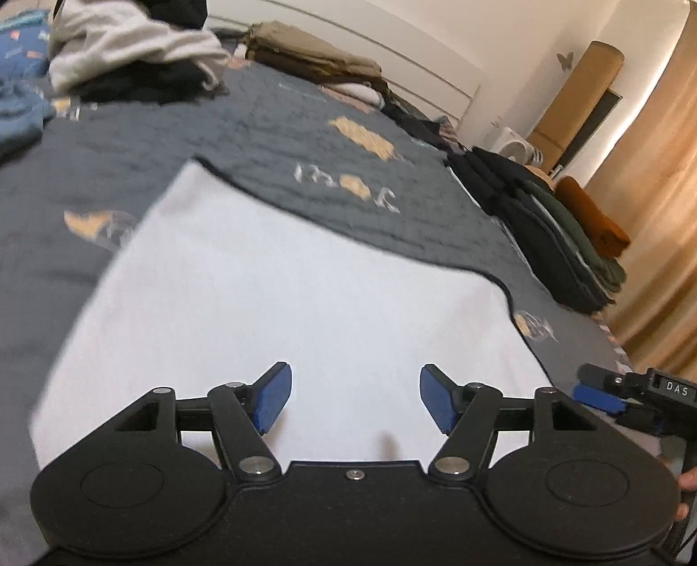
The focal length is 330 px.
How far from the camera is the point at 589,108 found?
144.6 cm

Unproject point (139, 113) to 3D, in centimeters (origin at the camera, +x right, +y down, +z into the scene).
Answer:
(-33.9, -27.4, 41.1)

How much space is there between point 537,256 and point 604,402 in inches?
21.24

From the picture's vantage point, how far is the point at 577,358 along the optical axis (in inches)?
19.46

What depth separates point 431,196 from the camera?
0.717 m

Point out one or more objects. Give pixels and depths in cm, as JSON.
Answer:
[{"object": "white headboard", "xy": [391, 43], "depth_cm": 141.1}, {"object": "small butterfly decoration", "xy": [565, 61], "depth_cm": 156.8}, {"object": "small white fan", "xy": [516, 148], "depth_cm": 166.9}, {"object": "dark grey quilted bedspread", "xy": [266, 141], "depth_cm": 53.1}]

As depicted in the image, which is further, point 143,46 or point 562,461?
point 143,46

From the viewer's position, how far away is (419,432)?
0.754ft

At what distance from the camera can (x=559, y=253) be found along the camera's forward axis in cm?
65.9

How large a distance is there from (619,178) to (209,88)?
189.7 centimetres

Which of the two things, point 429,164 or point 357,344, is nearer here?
point 357,344

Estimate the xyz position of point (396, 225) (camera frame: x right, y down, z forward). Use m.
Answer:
(0.076, -0.093, 0.525)

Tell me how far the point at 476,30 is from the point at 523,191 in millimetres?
1386

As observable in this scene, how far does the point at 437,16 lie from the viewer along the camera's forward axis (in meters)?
1.344

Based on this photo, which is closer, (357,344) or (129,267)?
(129,267)

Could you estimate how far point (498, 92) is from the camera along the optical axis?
1.715 metres

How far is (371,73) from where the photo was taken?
4.413 feet

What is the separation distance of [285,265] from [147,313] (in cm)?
13.8
